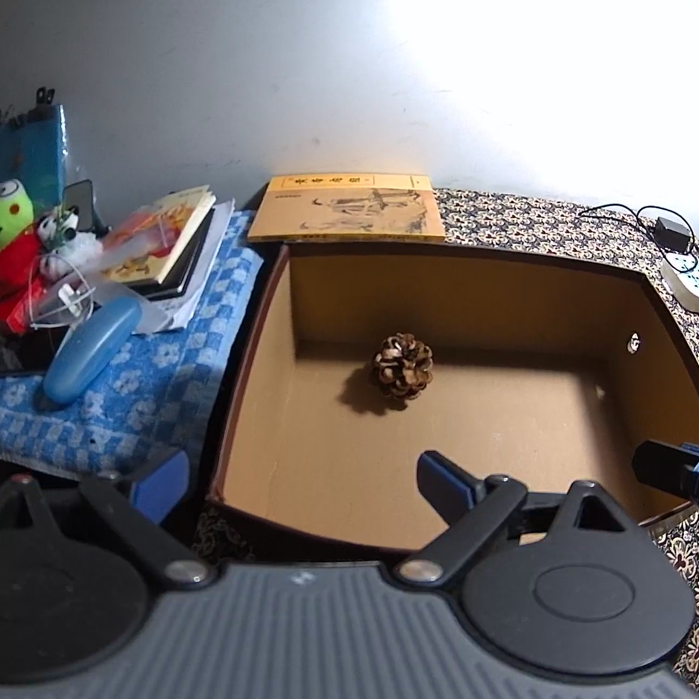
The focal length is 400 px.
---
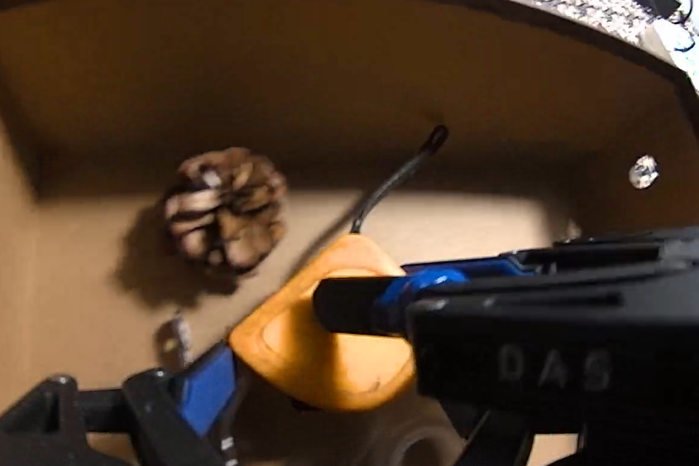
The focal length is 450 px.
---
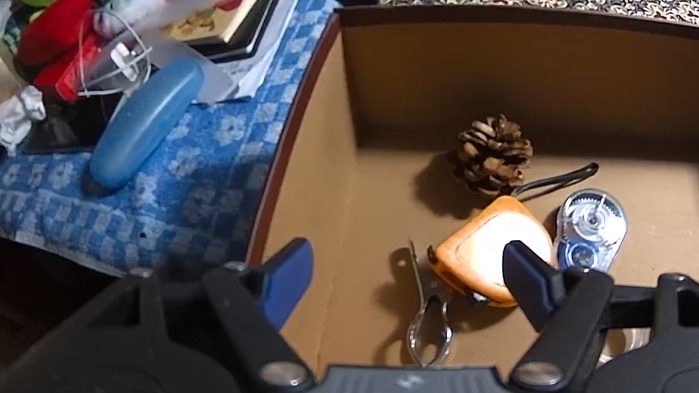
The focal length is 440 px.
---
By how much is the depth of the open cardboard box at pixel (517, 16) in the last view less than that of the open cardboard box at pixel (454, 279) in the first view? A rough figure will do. 56 mm
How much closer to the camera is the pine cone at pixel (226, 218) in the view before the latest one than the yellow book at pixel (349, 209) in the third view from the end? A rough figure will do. 350 mm
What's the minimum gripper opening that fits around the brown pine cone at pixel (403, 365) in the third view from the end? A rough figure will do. Roughly 48 mm
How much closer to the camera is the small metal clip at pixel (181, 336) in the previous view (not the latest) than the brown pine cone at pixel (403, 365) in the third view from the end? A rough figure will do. 130 mm
